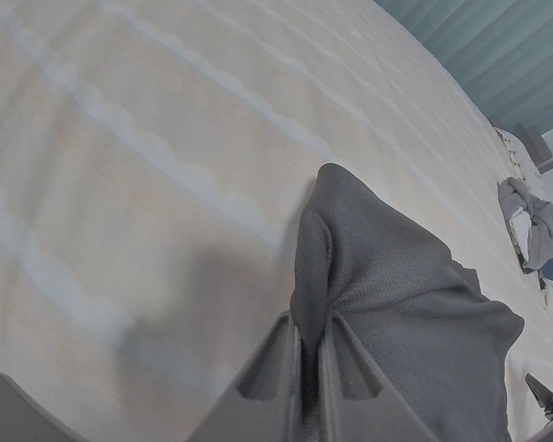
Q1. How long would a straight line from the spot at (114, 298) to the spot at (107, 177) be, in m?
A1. 0.055 meters

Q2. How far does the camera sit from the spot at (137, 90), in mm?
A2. 111 millimeters

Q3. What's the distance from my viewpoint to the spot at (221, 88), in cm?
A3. 13.7 centimeters

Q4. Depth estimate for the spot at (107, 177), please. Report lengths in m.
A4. 0.094 meters

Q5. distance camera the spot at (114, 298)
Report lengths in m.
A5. 0.081 meters

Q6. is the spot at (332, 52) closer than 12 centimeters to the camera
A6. No

